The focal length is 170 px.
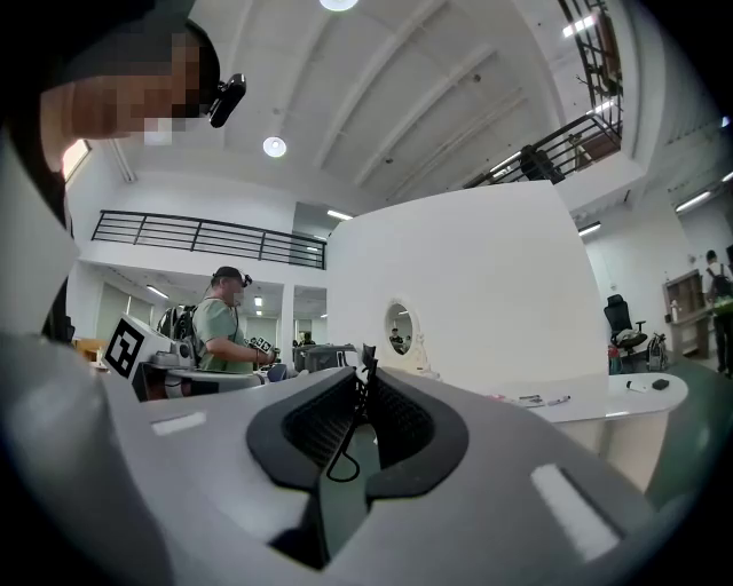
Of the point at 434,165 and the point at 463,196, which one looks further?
the point at 434,165

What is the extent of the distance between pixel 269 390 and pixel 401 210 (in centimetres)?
226.7

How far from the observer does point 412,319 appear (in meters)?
1.681

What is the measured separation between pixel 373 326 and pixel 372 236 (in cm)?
132.0

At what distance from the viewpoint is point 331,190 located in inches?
193.23

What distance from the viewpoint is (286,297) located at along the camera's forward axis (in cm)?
349.9

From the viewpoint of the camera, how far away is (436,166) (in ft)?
14.693

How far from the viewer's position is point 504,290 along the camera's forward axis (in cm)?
102.3

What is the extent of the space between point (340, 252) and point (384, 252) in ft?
4.823

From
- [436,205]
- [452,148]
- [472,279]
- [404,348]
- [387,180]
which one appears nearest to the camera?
[472,279]

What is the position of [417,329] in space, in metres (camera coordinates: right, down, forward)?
(0.498, 0.403, 1.634)

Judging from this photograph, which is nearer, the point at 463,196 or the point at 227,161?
the point at 463,196

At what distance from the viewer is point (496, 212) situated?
3.550 feet

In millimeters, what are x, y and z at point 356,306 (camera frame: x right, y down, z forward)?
(-157, 284, 2685)

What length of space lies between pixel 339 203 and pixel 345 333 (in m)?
4.009

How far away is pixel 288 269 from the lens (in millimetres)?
3632

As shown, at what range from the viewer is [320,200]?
4652 millimetres
